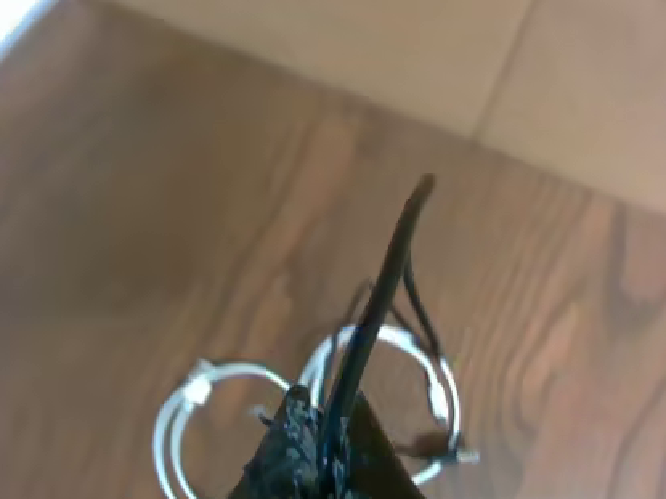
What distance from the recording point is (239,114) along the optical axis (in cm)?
42.7

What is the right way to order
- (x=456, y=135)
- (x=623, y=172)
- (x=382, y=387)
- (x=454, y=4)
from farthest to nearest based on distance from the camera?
(x=456, y=135) → (x=623, y=172) → (x=382, y=387) → (x=454, y=4)

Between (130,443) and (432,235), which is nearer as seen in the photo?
(130,443)

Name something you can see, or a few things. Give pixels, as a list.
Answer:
- white cable (196, 390)

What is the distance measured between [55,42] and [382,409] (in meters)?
0.43

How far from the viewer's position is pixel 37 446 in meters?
0.33

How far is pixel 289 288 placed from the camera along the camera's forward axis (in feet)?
1.21

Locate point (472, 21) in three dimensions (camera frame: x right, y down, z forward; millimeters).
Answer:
(84, -138, 319)

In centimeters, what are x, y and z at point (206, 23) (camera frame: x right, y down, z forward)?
(-10.7, -19.0, 43.4)

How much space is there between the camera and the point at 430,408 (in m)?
0.34

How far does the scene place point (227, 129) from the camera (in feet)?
1.38

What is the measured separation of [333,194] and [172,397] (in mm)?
184

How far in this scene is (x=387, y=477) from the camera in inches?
2.58

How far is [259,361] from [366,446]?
0.940 feet

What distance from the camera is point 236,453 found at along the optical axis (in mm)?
328

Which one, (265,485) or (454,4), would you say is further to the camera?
(454,4)

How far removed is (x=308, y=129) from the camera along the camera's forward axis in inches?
16.52

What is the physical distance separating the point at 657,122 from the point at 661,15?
0.247ft
